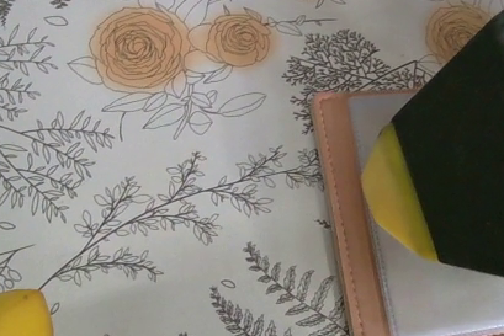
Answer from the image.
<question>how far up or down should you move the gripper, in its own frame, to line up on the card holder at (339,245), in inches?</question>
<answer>2 inches down</answer>
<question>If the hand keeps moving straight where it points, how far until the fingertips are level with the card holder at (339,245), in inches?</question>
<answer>approx. 3 inches</answer>
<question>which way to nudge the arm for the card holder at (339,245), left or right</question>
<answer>right</answer>
